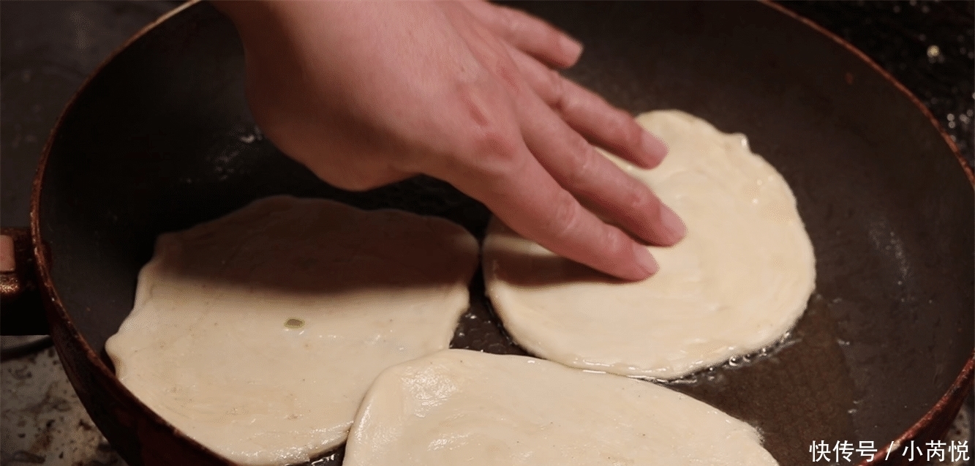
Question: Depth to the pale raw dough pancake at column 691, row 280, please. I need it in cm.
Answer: 50.7 cm

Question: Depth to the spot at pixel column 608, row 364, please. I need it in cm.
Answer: 47.9 cm

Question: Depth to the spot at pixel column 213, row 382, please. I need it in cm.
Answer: 47.0 cm

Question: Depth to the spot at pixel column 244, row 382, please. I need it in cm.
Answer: 46.9 cm

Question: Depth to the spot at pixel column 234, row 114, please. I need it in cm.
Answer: 57.9 cm

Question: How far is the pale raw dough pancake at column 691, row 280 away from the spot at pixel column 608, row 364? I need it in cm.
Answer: 5.4 cm

